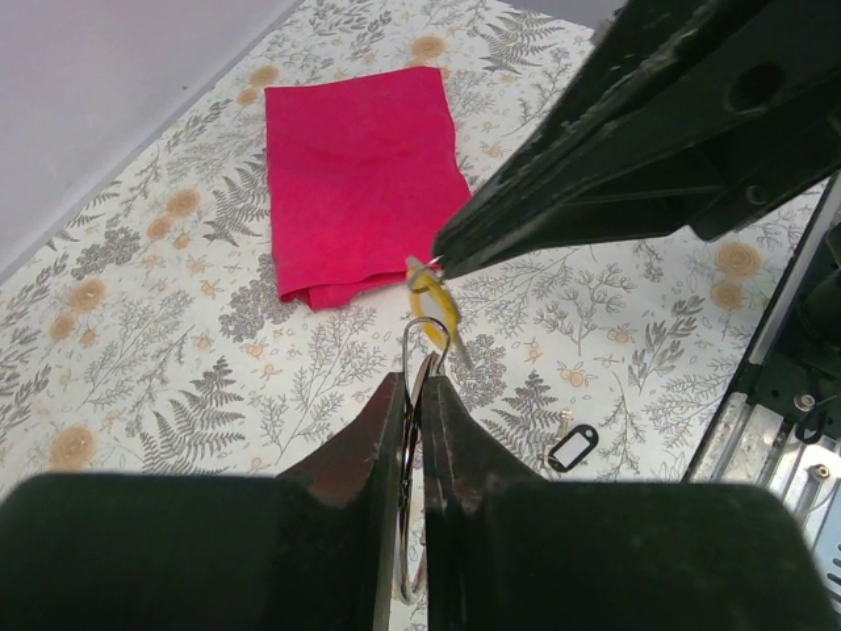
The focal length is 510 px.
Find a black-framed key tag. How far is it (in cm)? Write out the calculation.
Position in the image: (573, 447)
Edges: (551, 468), (594, 428)
Apparent span = sqrt((594 - 551)^2 + (468 - 428)^2) = 59 px
Physical span ≈ 4.9 cm
Depth = focal length * physical span / apparent span = 510 * 4.9 / 59 = 42.4 cm
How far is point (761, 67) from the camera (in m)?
0.10
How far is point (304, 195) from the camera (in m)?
0.55
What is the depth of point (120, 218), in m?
0.60
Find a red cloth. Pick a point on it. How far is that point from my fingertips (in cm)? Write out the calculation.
Where the fingertips would meet: at (410, 386), depth ≈ 14.9 cm
Red cloth: at (365, 183), depth ≈ 54.4 cm
Forward = object depth - fingertip depth = 54.4 - 14.9 = 39.5 cm
Right of the fingertips ≈ -5.8 cm
Down from the fingertips ≈ -16.6 cm
Distance = sqrt(forward^2 + right^2 + down^2) = sqrt(39.5^2 + (-5.8)^2 + (-16.6)^2) = 43.2 cm
